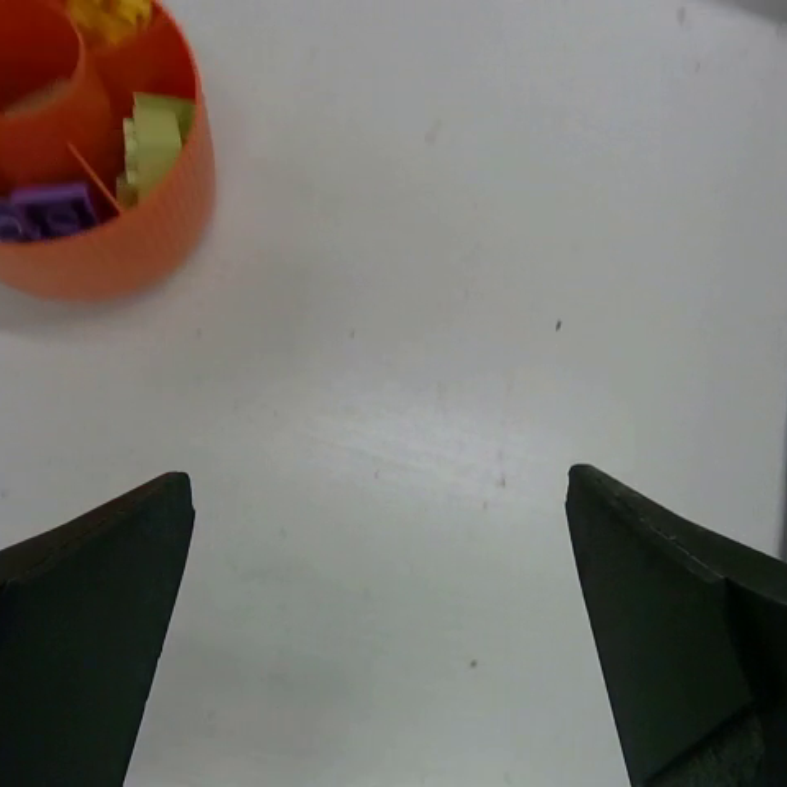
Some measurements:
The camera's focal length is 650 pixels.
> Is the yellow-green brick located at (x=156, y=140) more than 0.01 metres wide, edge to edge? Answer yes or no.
Yes.
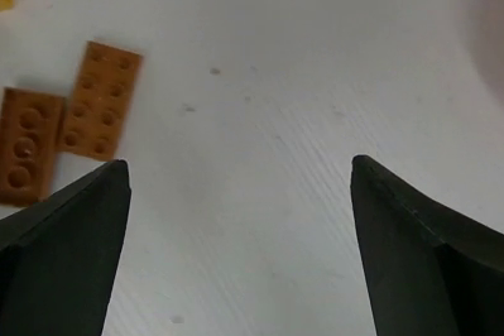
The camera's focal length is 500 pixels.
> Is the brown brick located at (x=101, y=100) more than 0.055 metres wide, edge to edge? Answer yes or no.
No.
